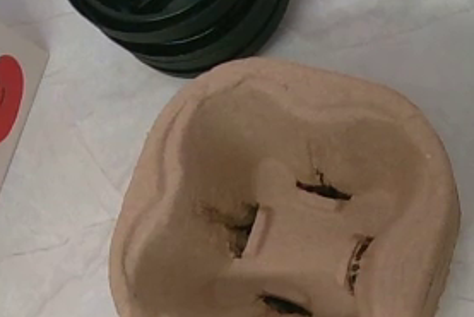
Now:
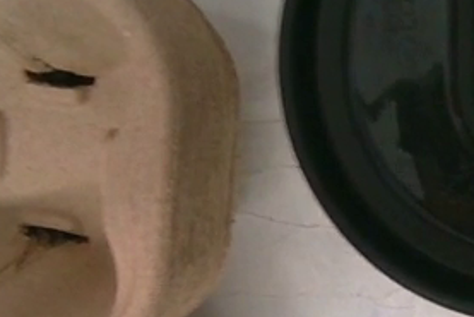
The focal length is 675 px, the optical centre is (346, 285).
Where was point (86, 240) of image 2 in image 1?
[310, 315]
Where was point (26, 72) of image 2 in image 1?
[297, 183]
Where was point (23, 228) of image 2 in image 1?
[260, 297]
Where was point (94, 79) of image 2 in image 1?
[350, 196]
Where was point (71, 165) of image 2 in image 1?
[315, 255]
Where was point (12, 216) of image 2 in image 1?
[256, 286]
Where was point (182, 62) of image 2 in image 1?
[454, 183]
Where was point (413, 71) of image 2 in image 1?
out of view
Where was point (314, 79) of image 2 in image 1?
out of view
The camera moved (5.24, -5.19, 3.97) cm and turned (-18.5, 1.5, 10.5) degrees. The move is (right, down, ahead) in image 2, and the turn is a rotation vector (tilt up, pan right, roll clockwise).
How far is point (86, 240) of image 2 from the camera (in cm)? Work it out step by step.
In image 1: (310, 315)
Lens distortion: small
Corrected for the turn = (310, 315) rotated by (18.5, -1.5, -10.5) degrees = (276, 101)
Shift in x = 276 − 86 = 190 px
Pixels from centre = 276 − 346 = -70 px
Depth = (focal length × move right − pixels from centre × move ahead) / shift = (675 × 5.24 − (-70) × 3.97) / 190 = (3537 − (-277.9)) / 190 = 3814.9 / 190 = 20.1 cm
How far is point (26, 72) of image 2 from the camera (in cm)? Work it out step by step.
In image 1: (297, 183)
Lens distortion: small
Corrected for the turn = (297, 183) rotated by (18.5, -1.5, -10.5) degrees = (232, -45)
Shift in x = 232 − 26 = 206 px
Pixels from centre = 232 − 346 = -114 px
Depth = (focal length × move right − pixels from centre × move ahead) / shift = (675 × 5.24 − (-114) × 3.97) / 206 = (3537 − (-452.58)) / 206 = 3989.58 / 206 = 19.4 cm
